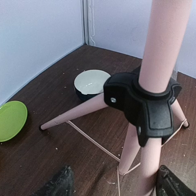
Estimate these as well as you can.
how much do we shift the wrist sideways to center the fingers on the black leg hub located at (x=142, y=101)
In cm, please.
1.9 centimeters right
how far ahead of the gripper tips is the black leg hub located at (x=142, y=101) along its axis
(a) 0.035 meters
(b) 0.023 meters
(b) 0.023 meters
